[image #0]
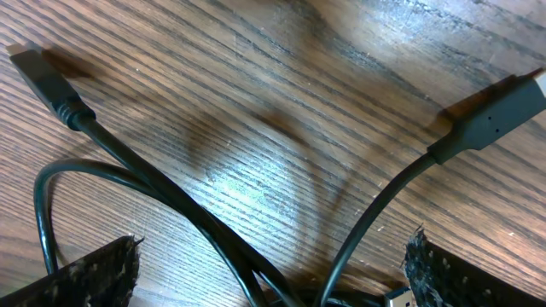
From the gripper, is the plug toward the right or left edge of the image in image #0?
right
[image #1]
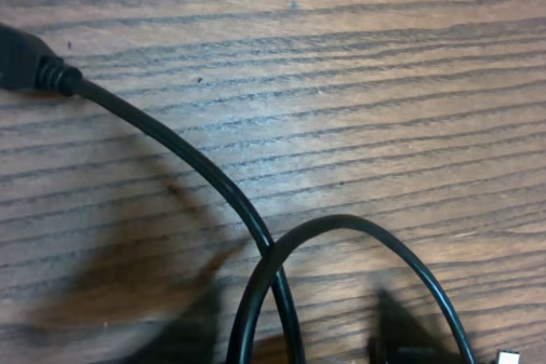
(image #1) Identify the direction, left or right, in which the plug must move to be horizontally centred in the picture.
right
